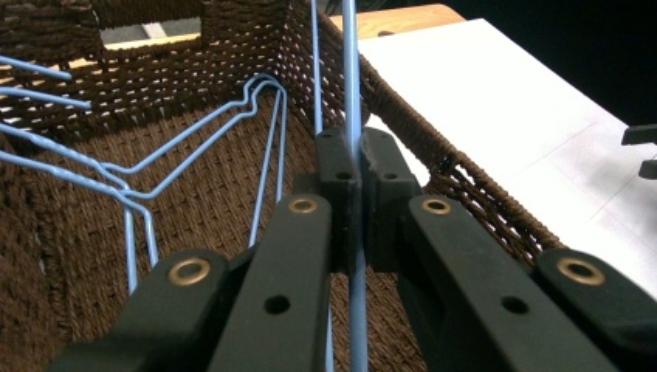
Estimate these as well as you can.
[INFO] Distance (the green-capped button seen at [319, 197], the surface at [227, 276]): green-capped button not visible
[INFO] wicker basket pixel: [481, 186]
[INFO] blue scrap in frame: no
